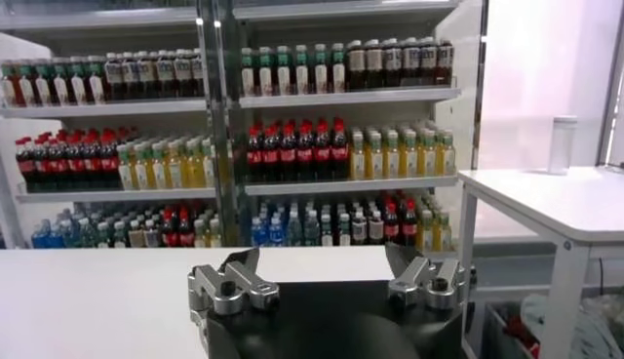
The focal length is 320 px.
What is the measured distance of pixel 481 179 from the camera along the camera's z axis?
3.419 ft

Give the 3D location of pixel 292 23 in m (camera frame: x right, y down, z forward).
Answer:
(-0.097, -0.685, 1.383)

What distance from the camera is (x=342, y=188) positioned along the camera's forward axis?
1329 millimetres

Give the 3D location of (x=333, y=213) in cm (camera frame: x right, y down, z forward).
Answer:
(8.5, 13.8, 150.1)

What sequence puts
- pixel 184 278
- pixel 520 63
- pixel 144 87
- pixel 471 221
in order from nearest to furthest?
pixel 184 278 → pixel 471 221 → pixel 144 87 → pixel 520 63

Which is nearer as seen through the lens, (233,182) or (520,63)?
(233,182)

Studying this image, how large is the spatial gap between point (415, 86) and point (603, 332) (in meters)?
1.034

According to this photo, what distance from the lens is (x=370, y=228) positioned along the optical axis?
1.363 metres

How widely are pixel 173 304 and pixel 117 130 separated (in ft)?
4.619

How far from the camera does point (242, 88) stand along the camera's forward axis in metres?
1.316

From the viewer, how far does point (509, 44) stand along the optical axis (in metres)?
1.711

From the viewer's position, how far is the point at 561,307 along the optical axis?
69.0cm

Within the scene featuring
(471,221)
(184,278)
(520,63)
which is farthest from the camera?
(520,63)

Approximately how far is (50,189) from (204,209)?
637 millimetres

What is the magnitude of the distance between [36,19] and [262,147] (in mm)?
1013

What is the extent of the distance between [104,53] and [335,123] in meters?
1.192

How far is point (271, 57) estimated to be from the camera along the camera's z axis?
4.241ft

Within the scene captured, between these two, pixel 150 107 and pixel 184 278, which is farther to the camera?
pixel 150 107

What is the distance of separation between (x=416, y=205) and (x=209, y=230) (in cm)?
91.7

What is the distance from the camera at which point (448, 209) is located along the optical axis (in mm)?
1671

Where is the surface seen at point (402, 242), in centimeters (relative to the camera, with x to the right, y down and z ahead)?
(37.3, 25.4, 139.0)

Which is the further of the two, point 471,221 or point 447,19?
point 447,19

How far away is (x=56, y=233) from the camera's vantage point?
1.402 metres
